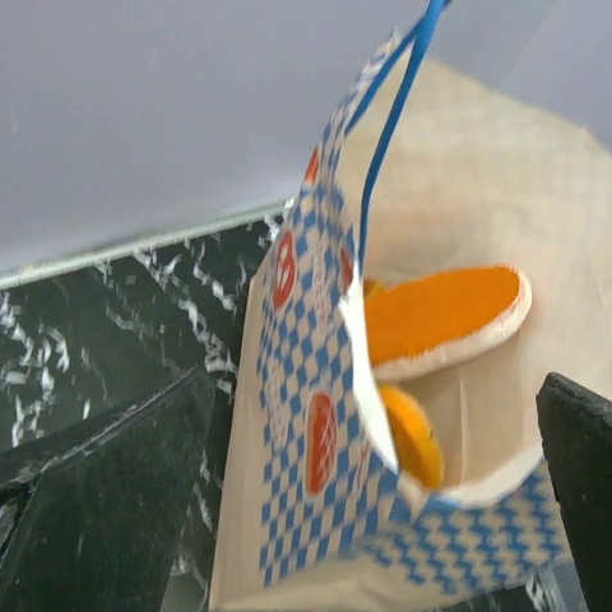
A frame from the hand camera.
> If we only count the gripper's forward direction, how far is the orange fake bread near (446, 315) from the fingertips (mm)?
around 187 millimetres
> Q: lateral offset of the orange fake bread near (446, 315) from the end effector's fingertips. In mm, please.
right by 52 millimetres
> Along the approach direction, how far must the gripper still advance to reach the bag near (502, 190) (mm)?
around 250 millimetres
